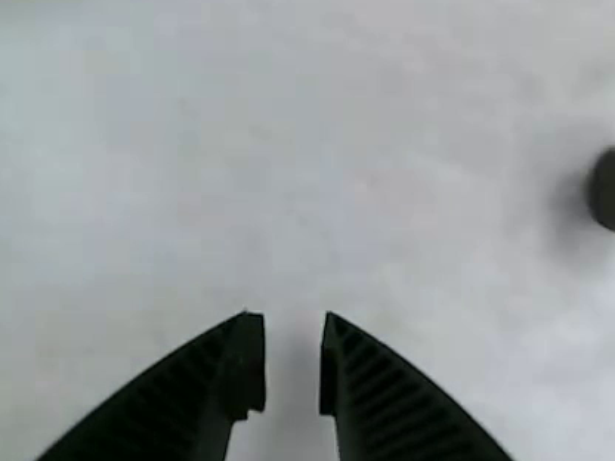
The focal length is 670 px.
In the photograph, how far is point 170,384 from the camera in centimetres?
11.2

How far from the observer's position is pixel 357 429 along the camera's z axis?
0.100 metres

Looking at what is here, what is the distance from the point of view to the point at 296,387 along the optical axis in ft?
0.532

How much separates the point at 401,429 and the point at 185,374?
38mm

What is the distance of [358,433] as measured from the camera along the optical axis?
9.9 centimetres

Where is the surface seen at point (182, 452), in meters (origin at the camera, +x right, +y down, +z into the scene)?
(-0.018, 0.032, 0.096)

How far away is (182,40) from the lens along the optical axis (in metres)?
0.158

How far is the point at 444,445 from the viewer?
0.095m

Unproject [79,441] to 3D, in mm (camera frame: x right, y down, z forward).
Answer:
(-34, 31, 98)

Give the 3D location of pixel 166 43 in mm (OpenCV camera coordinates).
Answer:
(-33, -44, 158)

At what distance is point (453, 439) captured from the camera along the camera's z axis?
96mm

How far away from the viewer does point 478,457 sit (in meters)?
0.092

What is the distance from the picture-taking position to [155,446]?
0.317 ft
